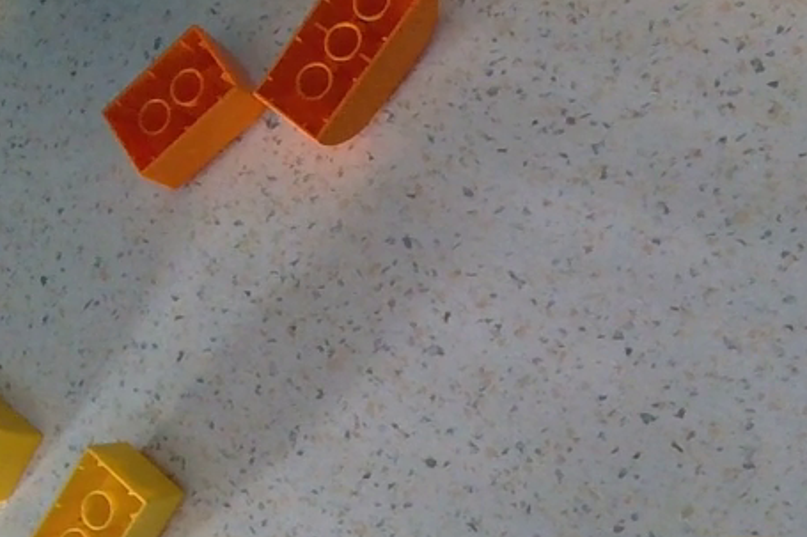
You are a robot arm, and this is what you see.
Q: distance from camera to the red-orange lego at (188, 103)? Report lengths in inches.
A: 9.4 inches
Q: What's the minimum gripper opening that fits around the red-orange lego at (188, 103)? Report lengths in inches.
A: 2.0 inches
